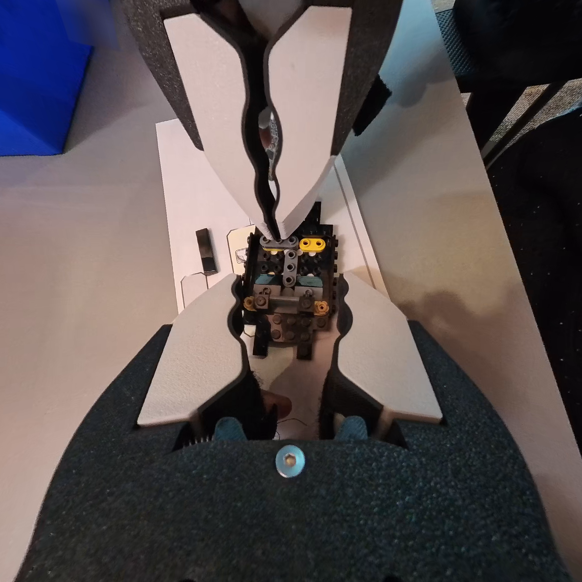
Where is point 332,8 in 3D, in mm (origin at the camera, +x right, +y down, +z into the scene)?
(13, -86, 74)

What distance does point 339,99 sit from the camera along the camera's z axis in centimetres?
8.9

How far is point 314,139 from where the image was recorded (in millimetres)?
99

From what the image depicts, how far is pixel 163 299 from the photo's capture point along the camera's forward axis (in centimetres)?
15.9

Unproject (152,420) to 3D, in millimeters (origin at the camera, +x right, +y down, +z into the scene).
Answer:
(-35, 33, 61)

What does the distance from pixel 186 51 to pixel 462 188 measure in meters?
0.165

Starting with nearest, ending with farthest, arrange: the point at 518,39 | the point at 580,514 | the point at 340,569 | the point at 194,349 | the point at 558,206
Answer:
the point at 340,569 → the point at 194,349 → the point at 580,514 → the point at 558,206 → the point at 518,39

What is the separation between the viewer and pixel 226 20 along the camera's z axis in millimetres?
90

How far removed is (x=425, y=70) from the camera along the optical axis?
18.2cm

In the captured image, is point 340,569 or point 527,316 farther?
point 527,316

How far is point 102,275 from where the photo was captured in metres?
0.168

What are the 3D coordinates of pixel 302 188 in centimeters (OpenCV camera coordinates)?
(0.5, -4.8, 11.4)

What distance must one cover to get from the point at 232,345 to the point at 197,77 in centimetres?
10.1

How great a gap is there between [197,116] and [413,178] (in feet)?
0.442

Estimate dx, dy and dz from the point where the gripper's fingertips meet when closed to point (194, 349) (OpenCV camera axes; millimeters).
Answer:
(-32, 28, -63)

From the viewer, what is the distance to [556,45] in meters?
0.209

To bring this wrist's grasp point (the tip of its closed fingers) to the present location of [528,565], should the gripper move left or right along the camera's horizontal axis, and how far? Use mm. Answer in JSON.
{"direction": "right", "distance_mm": 39}

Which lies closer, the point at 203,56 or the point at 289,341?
the point at 203,56

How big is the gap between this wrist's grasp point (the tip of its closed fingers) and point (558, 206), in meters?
0.201

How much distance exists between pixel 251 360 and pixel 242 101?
0.406 ft

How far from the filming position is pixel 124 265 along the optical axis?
0.551ft

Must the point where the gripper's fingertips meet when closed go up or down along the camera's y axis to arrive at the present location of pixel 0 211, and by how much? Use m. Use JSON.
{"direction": "up", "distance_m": 0.054}

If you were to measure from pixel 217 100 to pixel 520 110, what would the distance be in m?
1.340

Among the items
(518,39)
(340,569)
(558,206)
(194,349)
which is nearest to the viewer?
(340,569)

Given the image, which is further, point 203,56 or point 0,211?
point 0,211

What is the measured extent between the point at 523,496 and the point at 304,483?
0.043m

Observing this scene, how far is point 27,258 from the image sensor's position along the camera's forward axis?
0.580ft
